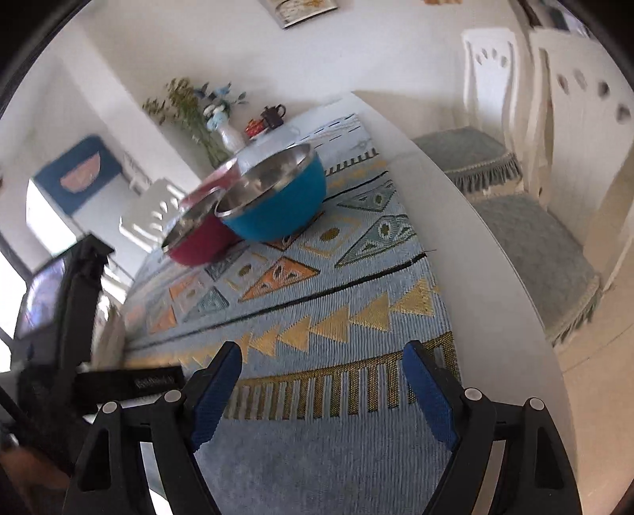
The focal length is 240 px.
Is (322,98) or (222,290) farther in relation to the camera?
(322,98)

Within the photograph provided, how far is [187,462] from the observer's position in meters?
0.04

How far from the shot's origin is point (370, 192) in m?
0.23

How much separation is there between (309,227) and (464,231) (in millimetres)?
146

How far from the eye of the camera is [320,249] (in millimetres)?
206

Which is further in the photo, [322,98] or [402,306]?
[322,98]

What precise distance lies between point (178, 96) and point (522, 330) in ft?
4.36

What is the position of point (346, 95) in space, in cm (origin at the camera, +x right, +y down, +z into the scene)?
(10.8, -74.1, 76.4)

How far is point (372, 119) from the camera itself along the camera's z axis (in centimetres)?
38.5

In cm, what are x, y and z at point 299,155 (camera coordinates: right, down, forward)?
(-2.1, -13.0, 23.0)

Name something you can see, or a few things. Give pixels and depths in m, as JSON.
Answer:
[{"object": "white table", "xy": [475, 246], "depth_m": 0.132}, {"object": "teapot", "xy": [275, 113], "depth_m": 0.878}]

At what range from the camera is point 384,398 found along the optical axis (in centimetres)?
10.8

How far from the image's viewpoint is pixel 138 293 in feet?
1.47

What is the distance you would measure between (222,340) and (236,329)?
0.02m

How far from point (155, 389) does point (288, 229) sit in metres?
0.17

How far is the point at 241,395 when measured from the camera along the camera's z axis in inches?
5.92

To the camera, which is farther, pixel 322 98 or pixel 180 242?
pixel 322 98

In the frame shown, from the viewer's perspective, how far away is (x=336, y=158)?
324mm
